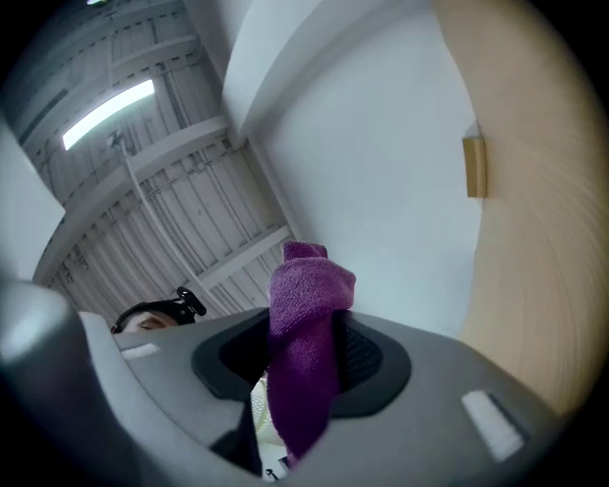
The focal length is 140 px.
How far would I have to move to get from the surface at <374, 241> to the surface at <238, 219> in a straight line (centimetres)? Roughly 166.3 centimetres.
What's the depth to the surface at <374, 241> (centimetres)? The camera is 111.9 centimetres from the surface at <374, 241>.
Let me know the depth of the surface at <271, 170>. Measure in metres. 1.616 metres, roughly.
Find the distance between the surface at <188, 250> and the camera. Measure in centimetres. It's about 155.4 centimetres away.
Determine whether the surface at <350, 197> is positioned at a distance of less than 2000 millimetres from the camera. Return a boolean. True
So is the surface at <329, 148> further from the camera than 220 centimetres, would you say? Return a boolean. False
